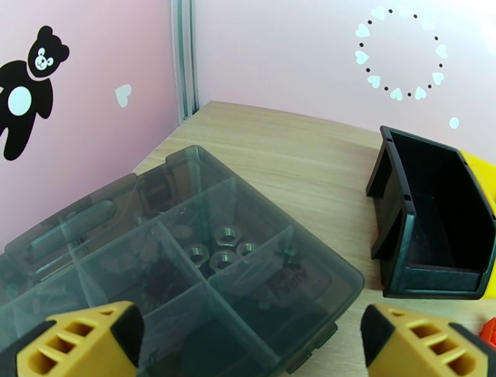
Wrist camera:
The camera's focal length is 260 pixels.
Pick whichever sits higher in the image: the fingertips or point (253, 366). The fingertips
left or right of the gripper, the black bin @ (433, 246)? Right
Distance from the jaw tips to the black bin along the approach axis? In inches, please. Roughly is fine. 5 in
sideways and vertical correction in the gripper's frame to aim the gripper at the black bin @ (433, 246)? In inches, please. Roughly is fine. Right 8 in; down 3 in
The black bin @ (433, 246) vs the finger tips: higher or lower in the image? Higher
